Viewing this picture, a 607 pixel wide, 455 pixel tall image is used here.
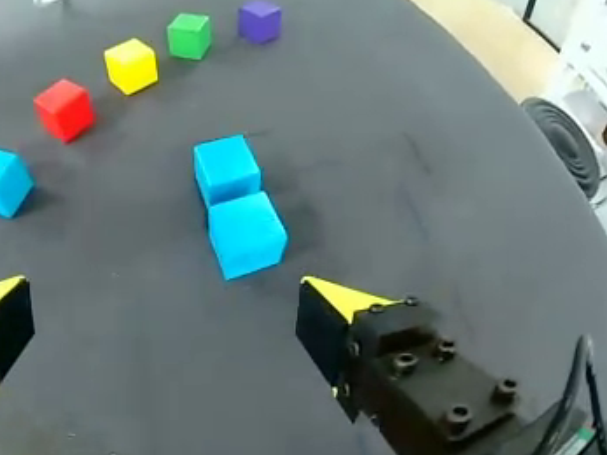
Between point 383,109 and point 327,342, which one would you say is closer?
point 327,342

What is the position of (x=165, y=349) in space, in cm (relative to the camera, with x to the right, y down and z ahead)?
(-6.2, 6.1, 16.5)

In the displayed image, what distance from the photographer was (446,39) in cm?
39.2

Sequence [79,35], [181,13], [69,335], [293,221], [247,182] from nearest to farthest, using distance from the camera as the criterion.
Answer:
[69,335] < [247,182] < [293,221] < [79,35] < [181,13]

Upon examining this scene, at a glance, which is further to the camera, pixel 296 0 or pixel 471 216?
pixel 296 0

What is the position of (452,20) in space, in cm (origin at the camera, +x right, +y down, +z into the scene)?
(121.4, -136.9, 226.1)

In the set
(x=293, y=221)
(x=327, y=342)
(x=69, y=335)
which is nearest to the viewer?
(x=327, y=342)

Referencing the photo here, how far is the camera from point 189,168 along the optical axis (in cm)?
22.4

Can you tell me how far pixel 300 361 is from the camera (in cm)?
17.6

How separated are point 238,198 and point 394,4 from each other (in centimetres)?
38.9

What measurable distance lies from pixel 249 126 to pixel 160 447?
210mm

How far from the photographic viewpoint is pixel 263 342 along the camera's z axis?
0.18m

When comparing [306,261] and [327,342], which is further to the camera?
[306,261]

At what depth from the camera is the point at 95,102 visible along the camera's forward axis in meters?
0.24

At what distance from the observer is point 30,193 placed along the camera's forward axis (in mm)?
188

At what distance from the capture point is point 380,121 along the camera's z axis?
282 mm

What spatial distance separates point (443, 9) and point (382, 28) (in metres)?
2.61

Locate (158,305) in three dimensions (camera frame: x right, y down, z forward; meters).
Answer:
(-0.070, 0.042, 0.175)

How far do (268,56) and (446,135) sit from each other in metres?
0.17

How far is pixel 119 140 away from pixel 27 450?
207mm

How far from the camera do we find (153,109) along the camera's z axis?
24.7 cm

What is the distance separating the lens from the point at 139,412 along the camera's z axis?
14.5 cm

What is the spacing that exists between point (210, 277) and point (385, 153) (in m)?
0.15
